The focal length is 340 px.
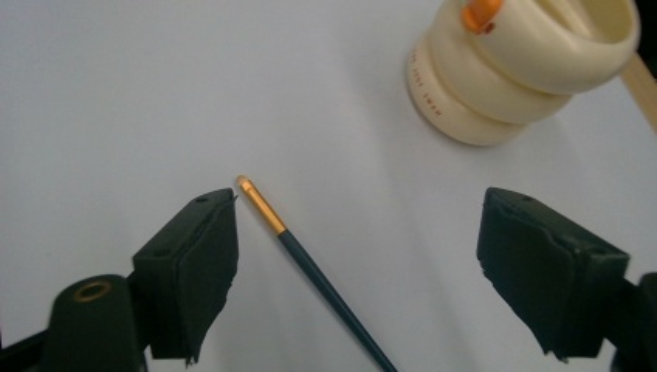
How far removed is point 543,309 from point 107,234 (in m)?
0.181

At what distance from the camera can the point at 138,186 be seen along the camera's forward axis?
6.95 inches

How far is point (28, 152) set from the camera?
0.547ft

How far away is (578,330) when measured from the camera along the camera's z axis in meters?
0.067

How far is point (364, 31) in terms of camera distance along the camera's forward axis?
10.26 inches

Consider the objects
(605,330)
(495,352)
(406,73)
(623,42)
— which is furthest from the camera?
(406,73)

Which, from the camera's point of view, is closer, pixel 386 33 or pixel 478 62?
pixel 478 62

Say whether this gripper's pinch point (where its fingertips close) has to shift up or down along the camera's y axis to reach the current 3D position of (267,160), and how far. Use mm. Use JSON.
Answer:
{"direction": "up", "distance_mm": 24}

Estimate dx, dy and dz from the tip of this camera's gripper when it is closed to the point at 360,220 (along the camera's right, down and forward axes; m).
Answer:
(0.011, 0.013, 0.095)

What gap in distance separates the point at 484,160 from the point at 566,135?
0.098 metres

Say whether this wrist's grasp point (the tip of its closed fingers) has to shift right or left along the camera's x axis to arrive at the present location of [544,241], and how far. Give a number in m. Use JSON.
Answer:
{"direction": "right", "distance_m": 0.038}

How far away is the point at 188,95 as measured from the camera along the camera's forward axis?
0.664ft

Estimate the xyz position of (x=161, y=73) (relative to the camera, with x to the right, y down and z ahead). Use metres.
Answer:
(-0.100, -0.068, 0.202)

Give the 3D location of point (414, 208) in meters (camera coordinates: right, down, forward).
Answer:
(0.057, 0.014, 0.220)

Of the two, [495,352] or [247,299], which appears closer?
[247,299]

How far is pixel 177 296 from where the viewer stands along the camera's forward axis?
0.210 feet

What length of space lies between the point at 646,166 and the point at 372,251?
287 mm

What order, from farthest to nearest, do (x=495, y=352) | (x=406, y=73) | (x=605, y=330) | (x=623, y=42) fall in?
(x=406, y=73), (x=495, y=352), (x=623, y=42), (x=605, y=330)

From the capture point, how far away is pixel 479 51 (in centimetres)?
18.7

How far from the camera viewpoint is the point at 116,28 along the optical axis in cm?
20.3

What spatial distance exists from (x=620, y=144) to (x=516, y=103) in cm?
18.7

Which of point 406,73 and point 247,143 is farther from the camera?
point 406,73

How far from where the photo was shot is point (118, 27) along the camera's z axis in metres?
0.204

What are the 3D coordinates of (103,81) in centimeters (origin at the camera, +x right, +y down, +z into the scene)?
(-12.7, -6.0, 19.0)

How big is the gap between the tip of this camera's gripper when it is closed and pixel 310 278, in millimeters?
84

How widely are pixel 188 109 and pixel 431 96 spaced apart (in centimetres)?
15.5

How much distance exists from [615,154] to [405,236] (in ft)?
0.759
